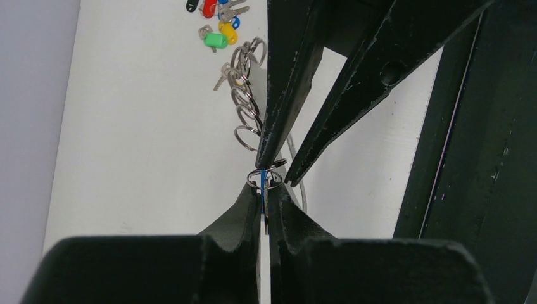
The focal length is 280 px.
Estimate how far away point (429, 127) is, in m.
0.377
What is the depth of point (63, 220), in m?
0.618
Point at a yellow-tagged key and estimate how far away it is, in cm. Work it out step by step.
Position in the image: (228, 31)
Opposite edges: (221, 21), (235, 42)
Size in the image = √((235 - 221)² + (42 - 21)²) = 25 px
Real size ≈ 4.5 cm
Depth = focal length × real size / size in the image = 280 × 4.5 / 25 = 50.4 cm
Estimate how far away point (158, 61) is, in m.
0.517
